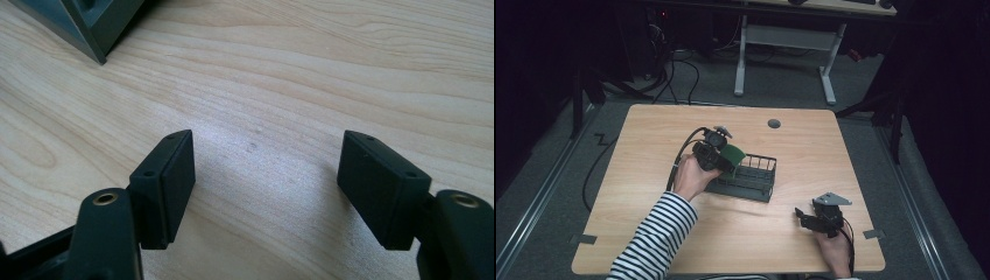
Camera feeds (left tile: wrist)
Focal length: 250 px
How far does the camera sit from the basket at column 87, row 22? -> 12.2 cm
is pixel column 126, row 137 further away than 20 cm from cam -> nope
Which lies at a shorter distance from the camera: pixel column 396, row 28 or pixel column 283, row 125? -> pixel column 283, row 125
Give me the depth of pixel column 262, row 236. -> 9.7 cm
